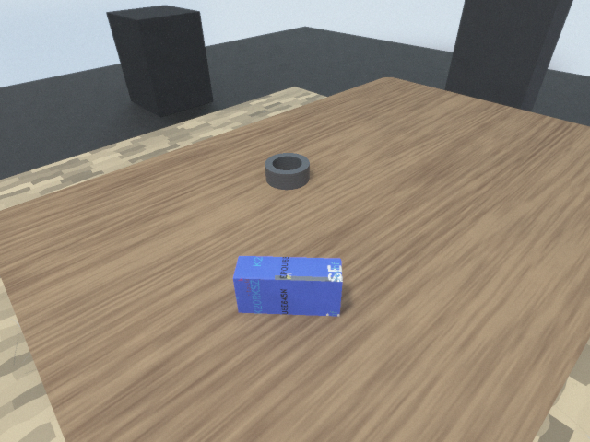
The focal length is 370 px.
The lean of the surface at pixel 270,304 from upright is 0°.
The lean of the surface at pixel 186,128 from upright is 90°.
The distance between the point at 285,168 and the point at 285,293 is 20 cm.
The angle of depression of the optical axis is 37°.
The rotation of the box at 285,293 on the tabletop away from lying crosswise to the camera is 3°.
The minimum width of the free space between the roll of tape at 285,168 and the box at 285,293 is 14 cm.
